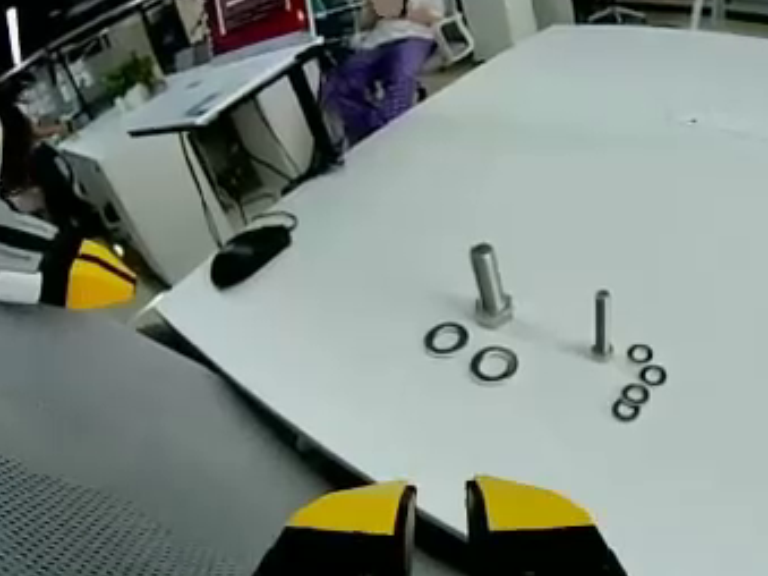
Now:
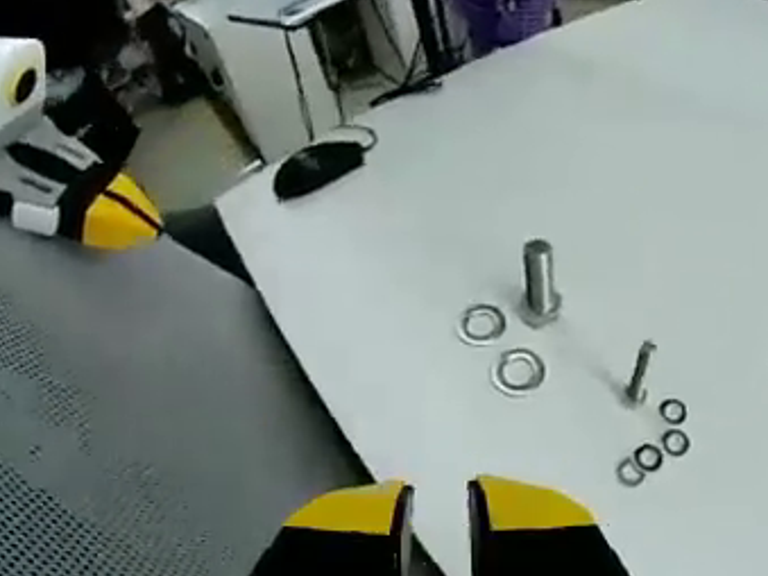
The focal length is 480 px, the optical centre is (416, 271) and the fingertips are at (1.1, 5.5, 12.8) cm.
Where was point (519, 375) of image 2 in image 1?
[494, 368]
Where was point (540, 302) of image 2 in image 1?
[493, 303]
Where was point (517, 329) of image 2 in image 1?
[480, 334]
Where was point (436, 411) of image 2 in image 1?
[425, 418]
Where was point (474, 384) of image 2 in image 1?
[452, 386]
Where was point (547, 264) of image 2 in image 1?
[492, 265]
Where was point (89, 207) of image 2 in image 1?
[70, 269]
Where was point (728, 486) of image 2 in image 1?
[709, 403]
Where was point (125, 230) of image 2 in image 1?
[108, 288]
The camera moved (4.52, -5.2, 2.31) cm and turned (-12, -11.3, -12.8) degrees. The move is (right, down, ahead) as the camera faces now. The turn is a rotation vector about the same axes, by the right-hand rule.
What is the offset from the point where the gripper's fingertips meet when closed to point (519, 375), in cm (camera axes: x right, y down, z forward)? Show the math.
In image 1: (494, 368)
Lens distortion: small
With the camera's turn undone = (494, 368) rotated by (12, 11.3, 12.8) degrees = (579, 295)
Disparity in y = 295 - 375 = -80 px
Pixels from centre = 295 - 271 = 24 px
Depth = (focal length * move down - pixels from centre * move ahead) / disparity = (480 * (-5.2) - 24 * 2.31) / (-80) = (-2496 - 55.44) / (-80) = -2551.44 / (-80) = 31.9 cm
Right of the camera: about 7.1 cm
Down from the camera: about 7.2 cm
Offset = (right, down, depth) - fingertips = (7.1, 7.2, 31.9) - (1.1, 5.5, 12.8) = (6.0, 1.7, 19.1) cm
Between the fingers? no
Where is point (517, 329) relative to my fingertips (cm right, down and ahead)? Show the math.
In image 1: (480, 334)
Lens distortion: small
With the camera's turn undone = (480, 334) rotated by (12, 11.3, 12.8) degrees = (574, 258)
Disparity in y = 258 - 329 = -71 px
Pixels from centre = 258 - 271 = -13 px
Depth = (focal length * move down - pixels from centre * move ahead) / disparity = (480 * (-5.2) - (-13) * 2.31) / (-71) = (-2496 - (-30.03)) / (-71) = -2465.97 / (-71) = 34.7 cm
Right of the camera: about 7.5 cm
Down from the camera: about 4.3 cm
Offset = (right, down, depth) - fingertips = (7.5, 4.3, 34.7) - (1.1, 5.5, 12.8) = (6.4, -1.2, 21.9) cm
Between the fingers? no
